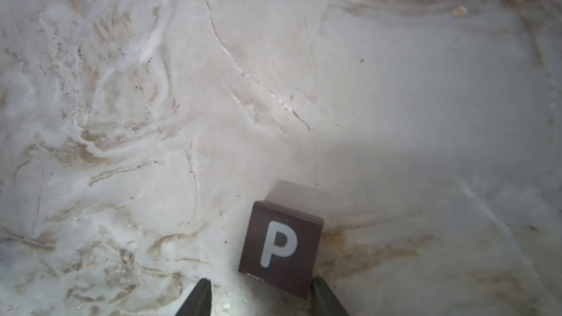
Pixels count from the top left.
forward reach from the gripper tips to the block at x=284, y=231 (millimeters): 7
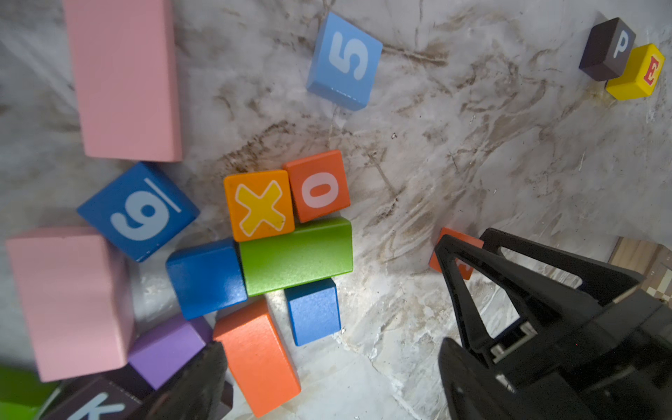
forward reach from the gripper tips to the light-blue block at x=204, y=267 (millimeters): 26
